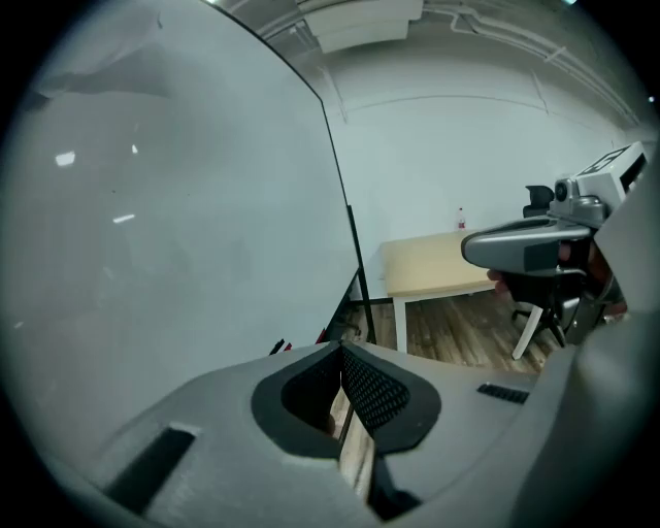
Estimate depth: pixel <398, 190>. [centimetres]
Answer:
133.6 centimetres
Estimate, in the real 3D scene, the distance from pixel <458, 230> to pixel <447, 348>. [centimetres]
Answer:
110.8 centimetres
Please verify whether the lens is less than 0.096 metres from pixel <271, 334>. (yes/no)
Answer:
no
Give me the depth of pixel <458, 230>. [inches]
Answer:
51.0 inches
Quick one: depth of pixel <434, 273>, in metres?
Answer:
0.682 metres
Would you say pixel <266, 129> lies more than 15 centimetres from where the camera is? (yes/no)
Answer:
yes
